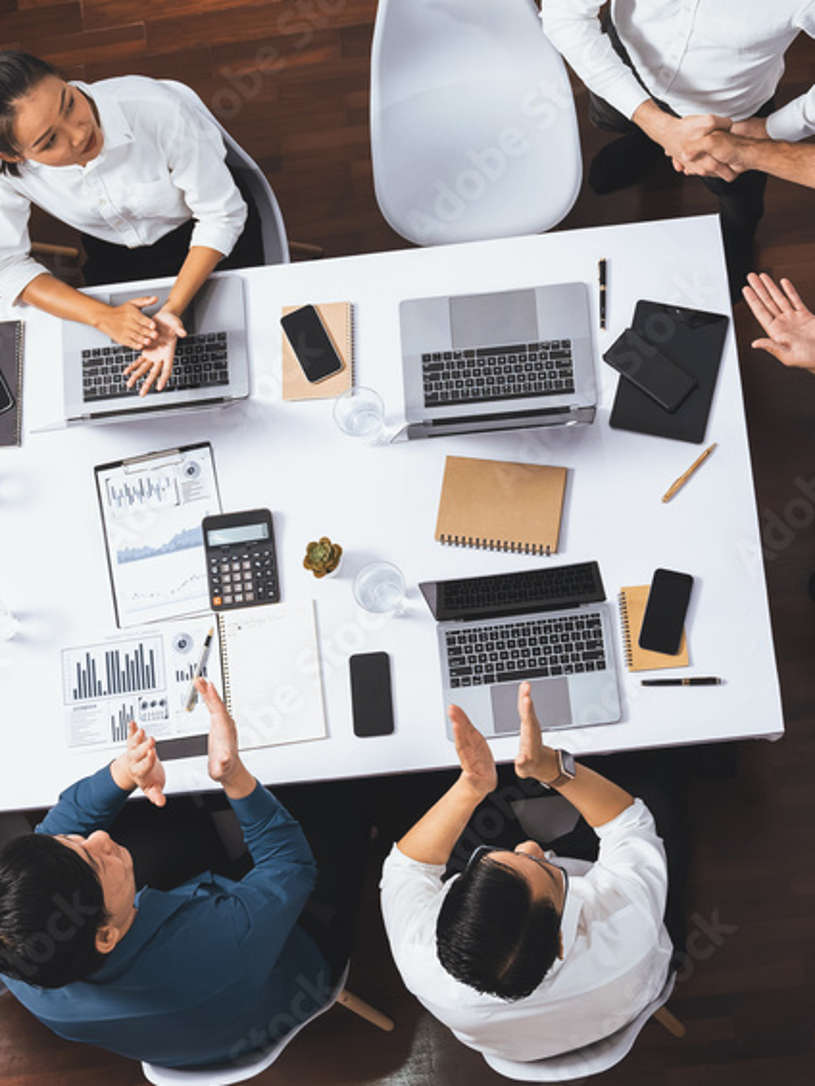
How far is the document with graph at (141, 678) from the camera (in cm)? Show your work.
Edge pixels: (61, 682), (220, 682)
Physical size across the view ≈ 33.9 cm
Size in the image = 220 − 61 = 159 px
Focal length ≈ 1230 px
Distance = focal length × physical size / size in the image = 1230 × 33.9 / 159 = 262.2 cm
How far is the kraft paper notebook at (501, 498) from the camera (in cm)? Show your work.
Edge pixels: (439, 499), (561, 514)
Physical size across the view ≈ 26.0 cm
Size in the image = √((561 − 439)² + (514 − 499)²) = 123 px
Distance = focal length × physical size / size in the image = 1230 × 26.0 / 123 = 260.0 cm
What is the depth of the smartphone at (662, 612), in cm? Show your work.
Edge pixels: (675, 570), (657, 653)
Physical size across the view ≈ 17.1 cm
Size in the image = √((675 − 657)² + (653 − 570)²) = 85 px
Distance = focal length × physical size / size in the image = 1230 × 17.1 / 85 = 247.4 cm
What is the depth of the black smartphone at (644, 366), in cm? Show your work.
Edge pixels: (614, 342), (686, 398)
Physical size across the view ≈ 19.3 cm
Size in the image = √((686 − 614)² + (398 − 342)²) = 91 px
Distance = focal length × physical size / size in the image = 1230 × 19.3 / 91 = 260.9 cm
